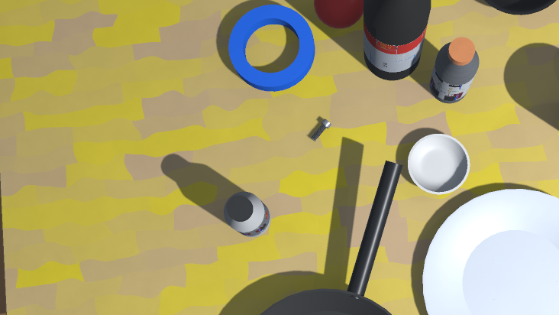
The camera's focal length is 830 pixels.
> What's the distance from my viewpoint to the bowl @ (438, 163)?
The bowl @ (438, 163) sits about 107.5 centimeters away.
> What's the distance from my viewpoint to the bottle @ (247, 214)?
The bottle @ (247, 214) sits about 97.5 centimeters away.
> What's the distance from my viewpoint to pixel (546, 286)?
Pixel (546, 286) sits about 103.4 centimeters away.
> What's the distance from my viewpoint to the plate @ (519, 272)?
The plate @ (519, 272) sits about 104.0 centimeters away.
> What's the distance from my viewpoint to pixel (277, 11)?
Pixel (277, 11) sits about 111.4 centimeters away.
